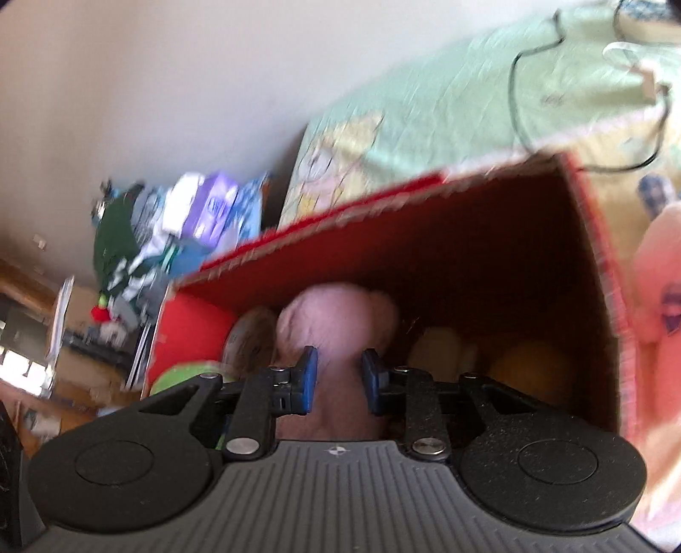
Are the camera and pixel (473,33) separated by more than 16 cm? Yes.
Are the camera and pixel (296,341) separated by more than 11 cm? Yes.
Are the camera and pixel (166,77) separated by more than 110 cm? No.
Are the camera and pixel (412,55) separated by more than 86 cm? No.
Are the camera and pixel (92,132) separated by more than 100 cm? No.
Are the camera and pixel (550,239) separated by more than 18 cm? No.
